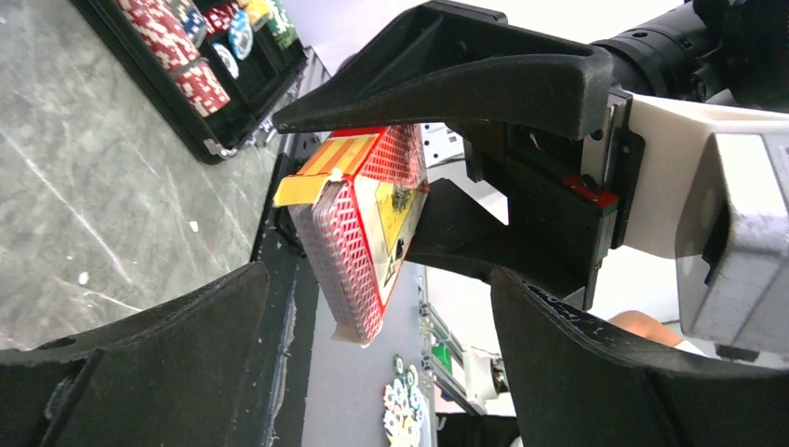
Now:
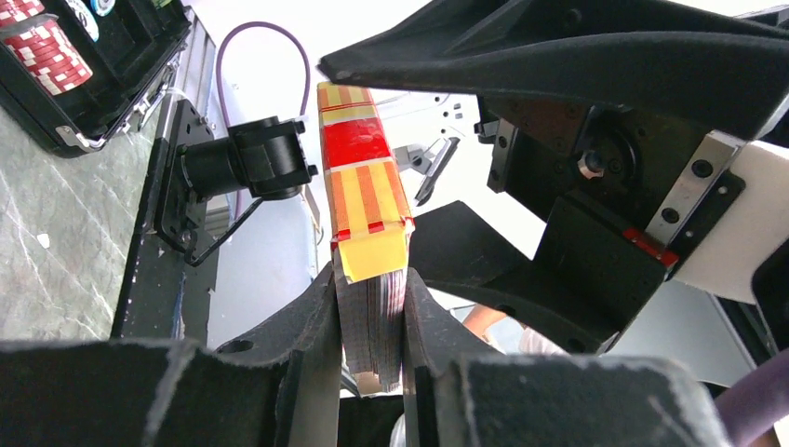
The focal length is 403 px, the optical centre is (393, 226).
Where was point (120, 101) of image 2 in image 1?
[249, 120]
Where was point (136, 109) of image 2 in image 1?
[261, 127]
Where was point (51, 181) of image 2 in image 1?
[201, 182]
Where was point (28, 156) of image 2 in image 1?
[187, 164]
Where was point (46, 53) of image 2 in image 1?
[199, 86]
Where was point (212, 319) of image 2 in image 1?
[320, 308]
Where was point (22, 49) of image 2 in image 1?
[185, 85]
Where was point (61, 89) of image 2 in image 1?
[208, 112]
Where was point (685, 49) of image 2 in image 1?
moved
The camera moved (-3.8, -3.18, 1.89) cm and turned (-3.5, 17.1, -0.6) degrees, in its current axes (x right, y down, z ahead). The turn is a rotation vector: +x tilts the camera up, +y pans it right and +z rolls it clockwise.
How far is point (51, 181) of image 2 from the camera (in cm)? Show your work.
Same point in image 1: (201, 182)
Lens distortion: small
Corrected for the turn = (201, 182) rotated by (3.5, -17.1, 0.6) degrees = (20, 141)
Parallax in y = 141 - 181 = -40 px
Pixels from centre = 141 - 226 = -85 px
Depth = (focal length * move down - pixels from centre * move ahead) / parallax = (403 * (-3.18) - (-85) * 1.89) / (-40) = (-1281.54 - (-160.65)) / (-40) = -1120.89 / (-40) = 28.0 cm
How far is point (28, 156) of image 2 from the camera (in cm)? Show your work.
Same point in image 1: (187, 164)
Lens distortion: small
Corrected for the turn = (187, 164) rotated by (3.5, -17.1, 0.6) degrees = (-2, 116)
Parallax in y = 116 - 156 = -40 px
Pixels from centre = 116 - 226 = -110 px
Depth = (focal length * move down - pixels from centre * move ahead) / parallax = (403 * (-3.18) - (-110) * 1.89) / (-40) = (-1281.54 - (-207.9)) / (-40) = -1073.64 / (-40) = 26.8 cm
